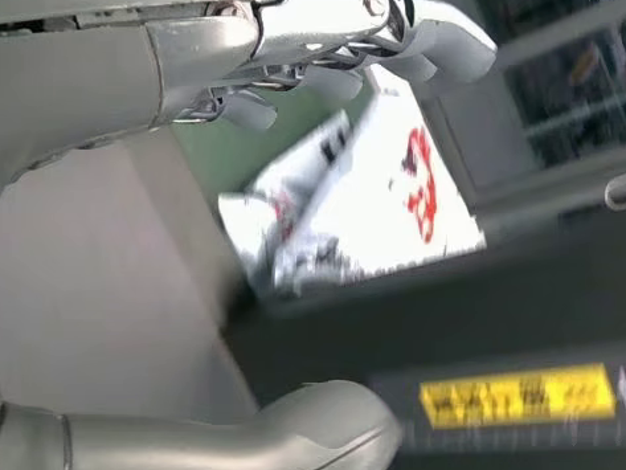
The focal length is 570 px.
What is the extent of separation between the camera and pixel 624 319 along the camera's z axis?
23.6 cm

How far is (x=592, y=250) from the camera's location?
23.3 centimetres

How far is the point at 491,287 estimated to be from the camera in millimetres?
262

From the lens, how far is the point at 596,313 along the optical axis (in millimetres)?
242

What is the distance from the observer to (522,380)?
27.1cm

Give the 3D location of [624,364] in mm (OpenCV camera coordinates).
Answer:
(136, 57, 243)

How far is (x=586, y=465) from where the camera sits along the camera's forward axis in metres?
0.270

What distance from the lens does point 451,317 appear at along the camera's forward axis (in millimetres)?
278

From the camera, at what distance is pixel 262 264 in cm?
40.9

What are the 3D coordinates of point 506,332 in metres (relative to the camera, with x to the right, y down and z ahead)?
(0.092, 0.046, 0.267)

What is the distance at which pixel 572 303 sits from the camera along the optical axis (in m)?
0.245
